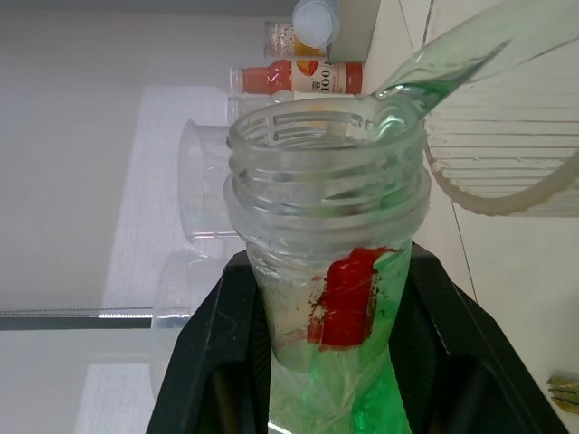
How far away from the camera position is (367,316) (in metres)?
0.061

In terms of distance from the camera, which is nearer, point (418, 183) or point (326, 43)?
point (418, 183)

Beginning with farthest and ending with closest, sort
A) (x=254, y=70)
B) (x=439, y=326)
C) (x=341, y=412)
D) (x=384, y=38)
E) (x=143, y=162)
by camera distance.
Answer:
(x=143, y=162) → (x=254, y=70) → (x=384, y=38) → (x=341, y=412) → (x=439, y=326)

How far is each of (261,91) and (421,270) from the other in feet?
1.696

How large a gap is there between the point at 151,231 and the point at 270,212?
68.8 cm

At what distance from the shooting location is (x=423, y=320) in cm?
6.0

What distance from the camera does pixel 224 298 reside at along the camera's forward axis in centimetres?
6.5

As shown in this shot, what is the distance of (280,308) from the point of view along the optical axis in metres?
0.064

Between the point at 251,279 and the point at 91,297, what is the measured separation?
698mm

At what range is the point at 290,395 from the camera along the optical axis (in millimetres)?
80

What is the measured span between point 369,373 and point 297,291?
2.8cm

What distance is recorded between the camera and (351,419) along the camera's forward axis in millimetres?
81

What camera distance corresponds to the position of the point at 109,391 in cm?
59.9

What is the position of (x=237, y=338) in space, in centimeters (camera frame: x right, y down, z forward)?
(-0.8, 2.0, 5.8)

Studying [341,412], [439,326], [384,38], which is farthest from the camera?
[384,38]

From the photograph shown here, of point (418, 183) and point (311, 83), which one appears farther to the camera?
point (311, 83)

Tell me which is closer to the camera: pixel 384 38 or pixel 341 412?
pixel 341 412

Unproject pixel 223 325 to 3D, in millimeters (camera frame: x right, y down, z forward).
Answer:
(-11, 19, 61)

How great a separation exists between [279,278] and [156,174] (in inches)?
28.40

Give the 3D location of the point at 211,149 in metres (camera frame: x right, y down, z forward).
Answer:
(-0.108, -0.093, 0.493)

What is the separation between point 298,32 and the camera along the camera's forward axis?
45.8 cm

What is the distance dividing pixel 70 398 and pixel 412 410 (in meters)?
0.710

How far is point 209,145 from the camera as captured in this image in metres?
0.498
